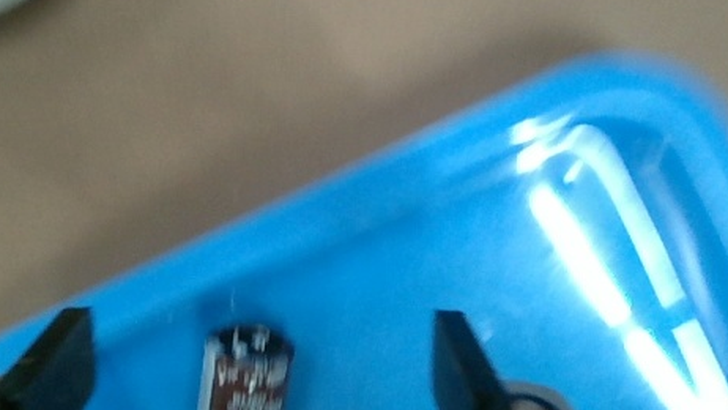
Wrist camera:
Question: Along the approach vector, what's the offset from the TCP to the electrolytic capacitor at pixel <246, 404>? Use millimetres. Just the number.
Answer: 30

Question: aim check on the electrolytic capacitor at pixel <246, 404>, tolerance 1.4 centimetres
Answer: no

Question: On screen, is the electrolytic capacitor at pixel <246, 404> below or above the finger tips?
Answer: below

